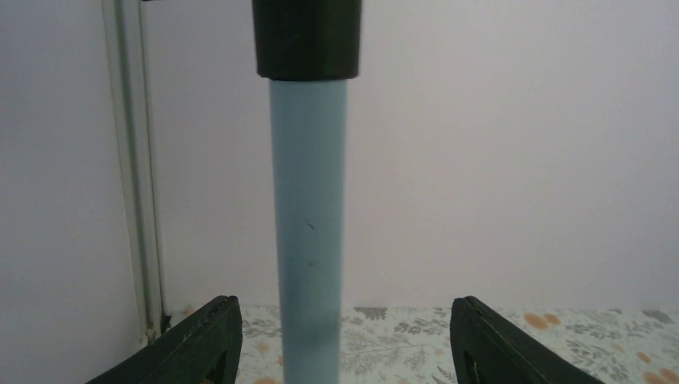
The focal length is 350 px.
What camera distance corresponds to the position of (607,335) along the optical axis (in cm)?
62.3

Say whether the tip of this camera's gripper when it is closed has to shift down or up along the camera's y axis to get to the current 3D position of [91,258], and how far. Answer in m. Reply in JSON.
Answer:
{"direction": "down", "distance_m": 0.033}

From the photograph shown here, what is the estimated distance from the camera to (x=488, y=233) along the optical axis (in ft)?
1.87

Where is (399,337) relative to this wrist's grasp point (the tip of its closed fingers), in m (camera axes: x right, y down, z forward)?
(0.090, 0.197, 0.451)

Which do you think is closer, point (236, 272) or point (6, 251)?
point (6, 251)

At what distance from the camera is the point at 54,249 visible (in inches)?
11.10

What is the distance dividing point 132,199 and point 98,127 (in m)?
0.11

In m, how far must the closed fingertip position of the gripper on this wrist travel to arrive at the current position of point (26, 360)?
0.30

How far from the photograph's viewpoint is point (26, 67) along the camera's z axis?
0.24 m

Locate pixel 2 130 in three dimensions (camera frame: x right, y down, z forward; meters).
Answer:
(-0.216, -0.038, 0.219)

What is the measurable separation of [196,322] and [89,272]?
0.35 m

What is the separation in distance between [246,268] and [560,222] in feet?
1.72

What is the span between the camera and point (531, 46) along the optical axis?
1.470 feet

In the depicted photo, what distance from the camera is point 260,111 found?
1.423 feet

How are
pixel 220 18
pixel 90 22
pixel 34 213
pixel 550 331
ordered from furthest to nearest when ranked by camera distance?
pixel 550 331
pixel 220 18
pixel 90 22
pixel 34 213

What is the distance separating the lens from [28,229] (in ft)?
0.81

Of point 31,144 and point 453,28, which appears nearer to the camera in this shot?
point 31,144

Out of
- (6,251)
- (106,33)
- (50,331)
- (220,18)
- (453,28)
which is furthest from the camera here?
(453,28)

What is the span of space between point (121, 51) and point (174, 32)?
59 mm

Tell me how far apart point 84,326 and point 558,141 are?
25.22 inches

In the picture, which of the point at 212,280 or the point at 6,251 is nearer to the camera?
the point at 6,251

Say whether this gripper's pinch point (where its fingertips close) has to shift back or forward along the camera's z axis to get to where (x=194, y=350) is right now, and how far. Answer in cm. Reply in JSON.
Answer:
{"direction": "back", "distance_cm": 2.6}

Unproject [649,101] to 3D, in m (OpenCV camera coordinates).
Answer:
(0.457, -0.133, 0.508)

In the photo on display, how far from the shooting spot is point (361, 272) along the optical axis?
1.857 ft

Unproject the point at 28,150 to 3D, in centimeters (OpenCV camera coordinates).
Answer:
(-22.1, -2.9, 24.3)

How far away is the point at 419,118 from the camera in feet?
1.54

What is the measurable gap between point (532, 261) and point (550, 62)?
339 millimetres
